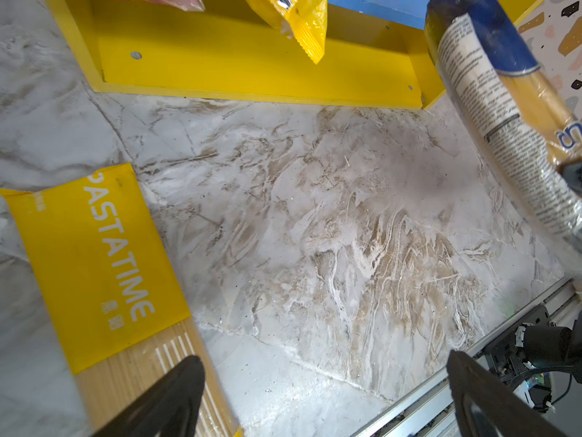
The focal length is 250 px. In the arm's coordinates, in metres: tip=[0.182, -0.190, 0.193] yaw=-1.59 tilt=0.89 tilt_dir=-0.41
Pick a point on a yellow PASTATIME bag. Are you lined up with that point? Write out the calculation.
Yellow PASTATIME bag: at (100, 263)
Going straight down, the gripper lands at: (248, 340)
Error right in the picture ≈ -0.126 m
Error up in the picture ≈ 0.061 m
Picture right, in the arm's axes = (cos(yaw), sin(yaw)) = (cos(-1.59), sin(-1.59)) = (-0.019, -1.000)
Picture up, in the arm's axes = (-sin(yaw), cos(yaw)) = (1.000, -0.019)
Move = error right * picture right + error up * picture up = -0.126 * (-0.019, -1.000) + 0.061 * (1.000, -0.019) = (0.063, 0.125) m
Target = tip + move = (0.182, -0.190) + (0.063, 0.125) = (0.245, -0.065) m
Distance to move = sqrt(0.063^2 + 0.125^2) = 0.140 m
Lined up (within 0.02 m)? 0.140 >= 0.02, so no
